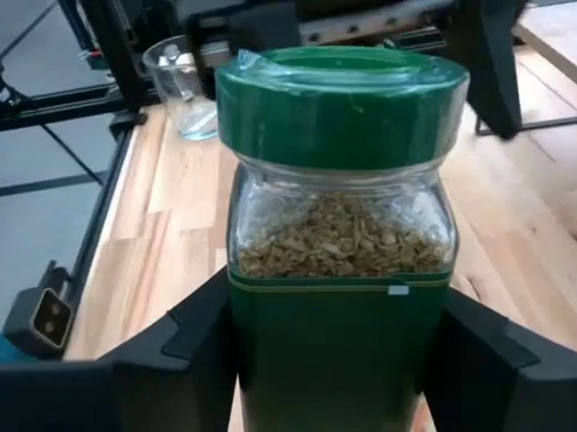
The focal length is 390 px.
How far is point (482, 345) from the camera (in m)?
0.067
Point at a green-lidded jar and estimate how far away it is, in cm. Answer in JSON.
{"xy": [339, 116], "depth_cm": 5.7}
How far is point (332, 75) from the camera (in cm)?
6.0
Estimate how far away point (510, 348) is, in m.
0.064
